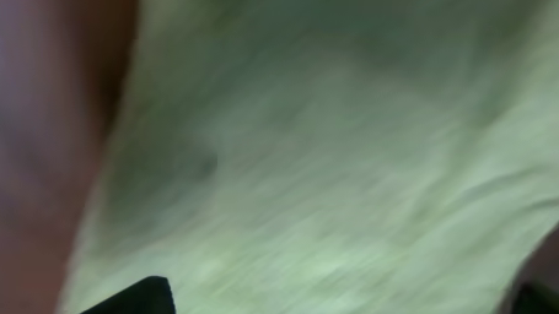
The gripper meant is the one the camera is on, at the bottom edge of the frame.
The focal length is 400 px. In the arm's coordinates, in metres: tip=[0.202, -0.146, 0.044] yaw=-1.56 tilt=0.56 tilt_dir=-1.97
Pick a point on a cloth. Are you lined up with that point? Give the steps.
Cloth: at (393, 88)
Where the gripper would land: (251, 165)
Error right in the image: about 0.056 m
Error up in the image: about 0.015 m
Image right, in the arm's axes = (cos(yaw), sin(yaw)) = (cos(-1.56), sin(-1.56)) = (0.011, -1.000)
Image up, in the arm's axes = (-sin(yaw), cos(yaw)) = (1.000, 0.011)
Move = error right * image right + error up * image up = 0.056 * (0.011, -1.000) + 0.015 * (1.000, 0.011) = (0.016, -0.056) m
Target = tip + move = (0.202, -0.146) + (0.016, -0.056) = (0.218, -0.202) m
Distance to move = sqrt(0.016^2 + (-0.056)^2) = 0.058 m
Lined up (within 0.02 m)? 0.058 >= 0.02, so no
